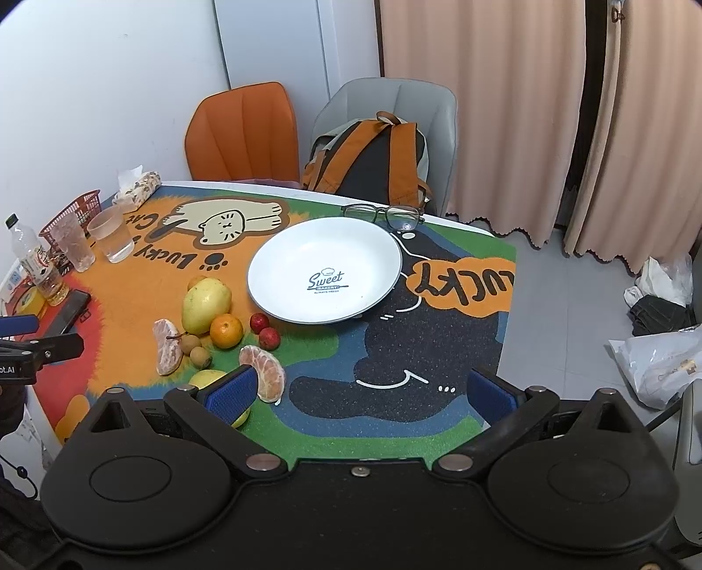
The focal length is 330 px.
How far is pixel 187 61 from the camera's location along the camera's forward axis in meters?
0.920

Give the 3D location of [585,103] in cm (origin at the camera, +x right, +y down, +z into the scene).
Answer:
(101.1, -83.7, 103.0)

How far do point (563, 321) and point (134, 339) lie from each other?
1.509 meters

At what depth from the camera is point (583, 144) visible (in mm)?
1168

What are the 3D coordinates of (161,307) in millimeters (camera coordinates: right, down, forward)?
(-314, 28, 448)

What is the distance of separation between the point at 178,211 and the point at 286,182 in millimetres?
611

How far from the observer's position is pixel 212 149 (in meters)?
1.138

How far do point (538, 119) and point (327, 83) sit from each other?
92.5 centimetres

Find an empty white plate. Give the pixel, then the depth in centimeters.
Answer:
(325, 276), 45.3 centimeters

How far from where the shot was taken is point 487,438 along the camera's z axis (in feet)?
0.210

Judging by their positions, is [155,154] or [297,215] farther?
[155,154]

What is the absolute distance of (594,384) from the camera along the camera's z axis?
101.6 centimetres

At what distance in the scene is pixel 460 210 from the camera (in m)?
1.723

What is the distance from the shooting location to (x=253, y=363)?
1.143 feet

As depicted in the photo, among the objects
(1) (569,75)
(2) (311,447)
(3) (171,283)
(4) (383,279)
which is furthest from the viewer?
(1) (569,75)

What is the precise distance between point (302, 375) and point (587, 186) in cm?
153.2

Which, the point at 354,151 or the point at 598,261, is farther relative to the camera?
the point at 598,261

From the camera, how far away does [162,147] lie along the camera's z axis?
0.994 meters

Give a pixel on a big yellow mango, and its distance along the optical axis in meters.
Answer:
[205,305], 0.375 meters
